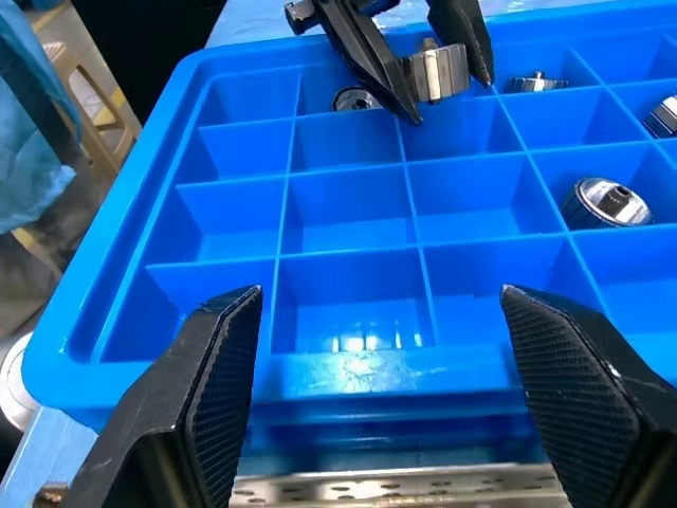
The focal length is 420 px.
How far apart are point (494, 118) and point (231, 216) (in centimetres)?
14.2

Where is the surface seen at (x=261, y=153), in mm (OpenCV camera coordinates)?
(-37, -54, 225)

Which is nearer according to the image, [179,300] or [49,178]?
[179,300]

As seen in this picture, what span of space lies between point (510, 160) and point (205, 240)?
14.6 centimetres

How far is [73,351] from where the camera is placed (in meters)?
0.125

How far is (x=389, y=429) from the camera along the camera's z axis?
0.407 ft

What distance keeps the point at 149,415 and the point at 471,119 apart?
0.676 ft

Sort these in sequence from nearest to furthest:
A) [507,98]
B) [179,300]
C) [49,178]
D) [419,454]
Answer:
[419,454] → [179,300] → [507,98] → [49,178]

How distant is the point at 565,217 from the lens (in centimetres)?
18.1

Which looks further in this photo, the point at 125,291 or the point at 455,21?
the point at 455,21

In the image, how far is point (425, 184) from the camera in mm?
193

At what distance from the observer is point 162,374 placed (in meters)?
0.066

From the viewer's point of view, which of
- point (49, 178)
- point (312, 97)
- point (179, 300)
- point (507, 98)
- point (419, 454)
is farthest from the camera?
point (49, 178)

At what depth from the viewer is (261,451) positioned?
0.138 m

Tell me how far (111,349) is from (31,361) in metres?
0.022

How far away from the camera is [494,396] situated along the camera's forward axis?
0.104 m

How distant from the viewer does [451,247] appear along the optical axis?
15.3cm

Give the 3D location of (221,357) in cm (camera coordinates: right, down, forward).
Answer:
(-1.9, 1.7, 7.2)

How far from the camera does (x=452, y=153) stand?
0.741 ft

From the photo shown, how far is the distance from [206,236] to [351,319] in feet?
0.277

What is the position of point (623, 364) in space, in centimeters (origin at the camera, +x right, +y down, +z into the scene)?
(4.7, 1.7, 6.6)

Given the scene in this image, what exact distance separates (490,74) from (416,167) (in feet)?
0.173

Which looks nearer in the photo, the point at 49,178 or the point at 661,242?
the point at 661,242
